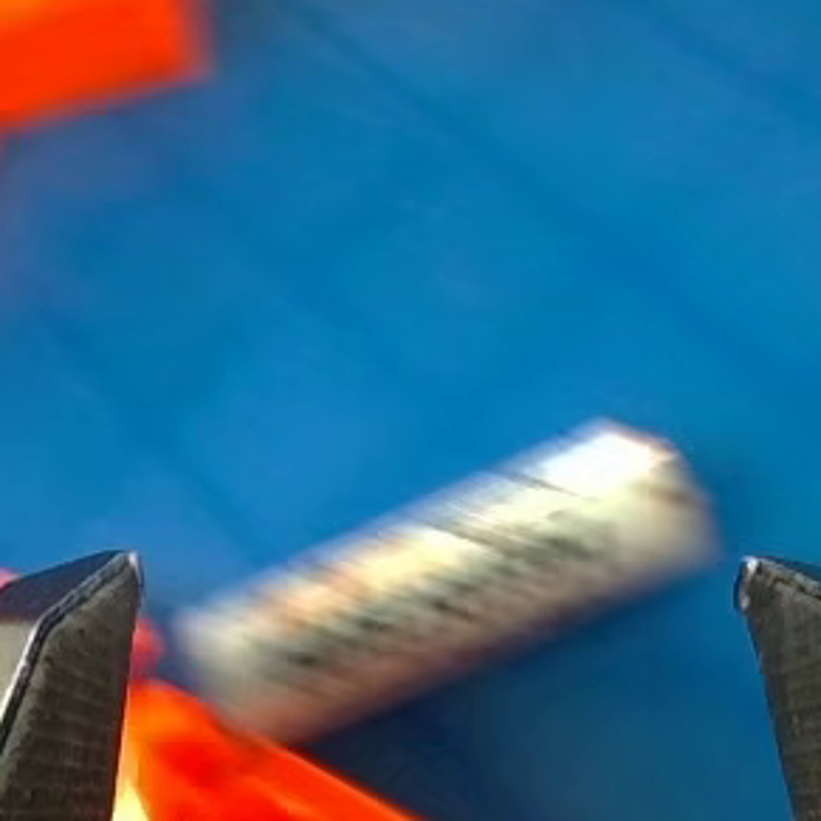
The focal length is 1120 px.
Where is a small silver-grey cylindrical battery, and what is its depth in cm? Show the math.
Pixel: (591, 517)
Endpoints: (204, 692), (688, 475)
Size in pixels = sqrt((688 - 204)^2 + (692 - 475)^2) = 530 px
True size ≈ 5.8 cm
Distance = focal length * true size / size in pixels = 1120 * 5.8 / 530 = 12.3 cm
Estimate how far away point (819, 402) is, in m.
0.120
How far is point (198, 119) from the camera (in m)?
0.166
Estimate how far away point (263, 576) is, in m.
0.136
